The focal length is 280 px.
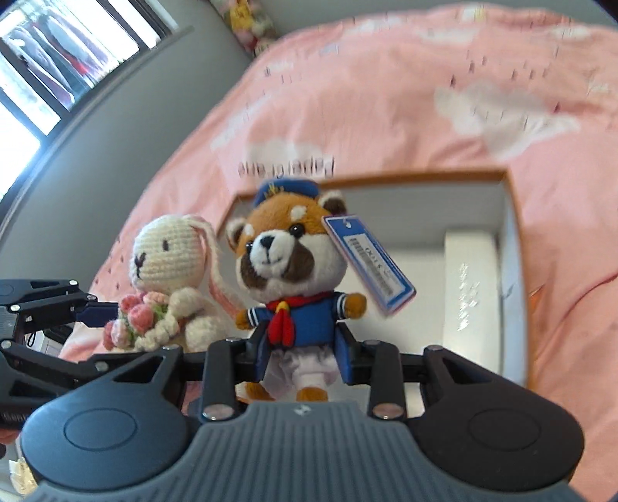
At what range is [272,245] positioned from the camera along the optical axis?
109mm

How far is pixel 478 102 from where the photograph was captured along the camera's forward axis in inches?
12.90

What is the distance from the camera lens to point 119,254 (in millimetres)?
528

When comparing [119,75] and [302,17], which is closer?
[119,75]

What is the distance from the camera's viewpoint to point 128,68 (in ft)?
3.276

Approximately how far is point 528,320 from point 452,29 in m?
0.695

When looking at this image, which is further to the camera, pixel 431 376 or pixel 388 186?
pixel 388 186

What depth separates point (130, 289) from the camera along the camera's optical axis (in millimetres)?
468

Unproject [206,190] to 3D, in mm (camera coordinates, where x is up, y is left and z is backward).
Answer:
(115, 187, -507)

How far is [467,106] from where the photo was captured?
332 millimetres

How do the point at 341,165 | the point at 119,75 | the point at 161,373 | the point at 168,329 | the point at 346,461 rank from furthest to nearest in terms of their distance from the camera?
the point at 119,75 > the point at 341,165 > the point at 168,329 > the point at 161,373 > the point at 346,461

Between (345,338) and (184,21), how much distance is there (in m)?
1.856

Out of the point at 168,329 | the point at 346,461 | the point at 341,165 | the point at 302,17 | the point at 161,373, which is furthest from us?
the point at 302,17

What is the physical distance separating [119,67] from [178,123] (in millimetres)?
495

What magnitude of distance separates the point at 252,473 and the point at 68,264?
1.392 meters

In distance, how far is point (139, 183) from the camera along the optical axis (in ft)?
3.860

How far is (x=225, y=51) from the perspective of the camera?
1.384 meters

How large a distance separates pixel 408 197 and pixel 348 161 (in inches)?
5.42

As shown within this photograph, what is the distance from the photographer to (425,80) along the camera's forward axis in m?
0.359

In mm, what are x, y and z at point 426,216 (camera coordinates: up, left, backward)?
(36, -123, -275)

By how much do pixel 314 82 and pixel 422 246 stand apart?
0.327 metres

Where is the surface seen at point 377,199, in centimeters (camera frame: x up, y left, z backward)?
(5.2, -7.0, -27.6)
